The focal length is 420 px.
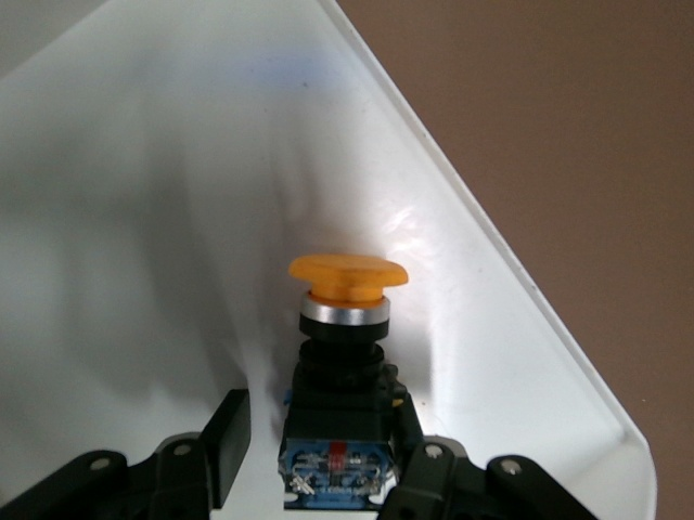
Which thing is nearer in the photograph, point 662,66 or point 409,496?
point 409,496

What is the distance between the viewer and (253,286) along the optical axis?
6.11 inches

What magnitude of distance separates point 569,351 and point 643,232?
0.913ft

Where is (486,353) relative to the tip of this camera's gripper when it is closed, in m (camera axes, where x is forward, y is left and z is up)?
(0.000, -0.064, 0.024)

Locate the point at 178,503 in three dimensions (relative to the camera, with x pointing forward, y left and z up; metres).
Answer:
(0.089, 0.037, -0.052)

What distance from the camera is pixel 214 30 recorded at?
145mm

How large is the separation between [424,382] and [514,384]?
0.119 feet

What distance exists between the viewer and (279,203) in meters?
0.15

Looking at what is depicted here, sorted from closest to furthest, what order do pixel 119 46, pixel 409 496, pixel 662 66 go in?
pixel 409 496
pixel 119 46
pixel 662 66

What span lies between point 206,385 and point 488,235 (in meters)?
0.12

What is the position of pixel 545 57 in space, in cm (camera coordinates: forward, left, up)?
(35.8, -16.9, 17.6)

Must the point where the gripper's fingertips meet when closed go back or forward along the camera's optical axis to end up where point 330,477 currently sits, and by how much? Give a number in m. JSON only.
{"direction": "back", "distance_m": 0.034}

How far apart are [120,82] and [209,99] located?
3.0cm

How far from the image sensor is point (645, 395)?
384 mm

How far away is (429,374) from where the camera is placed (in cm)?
16.3

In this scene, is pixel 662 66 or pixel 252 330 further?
pixel 662 66

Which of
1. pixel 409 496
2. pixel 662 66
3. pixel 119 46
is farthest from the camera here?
pixel 662 66

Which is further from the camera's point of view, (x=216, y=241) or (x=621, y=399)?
(x=621, y=399)

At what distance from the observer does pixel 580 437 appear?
0.557ft

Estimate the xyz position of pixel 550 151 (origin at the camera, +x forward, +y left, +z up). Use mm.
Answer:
(364, -175, 97)

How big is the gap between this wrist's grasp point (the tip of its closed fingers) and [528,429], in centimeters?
8.4

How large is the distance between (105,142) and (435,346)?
0.14 m

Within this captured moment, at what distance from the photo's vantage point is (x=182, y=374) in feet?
0.51

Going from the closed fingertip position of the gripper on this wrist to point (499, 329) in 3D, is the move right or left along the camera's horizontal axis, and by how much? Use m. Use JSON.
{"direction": "right", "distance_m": 0.069}

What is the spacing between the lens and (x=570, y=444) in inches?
6.69

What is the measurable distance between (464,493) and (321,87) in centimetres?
13.5

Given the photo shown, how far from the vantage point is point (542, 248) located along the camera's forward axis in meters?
0.37
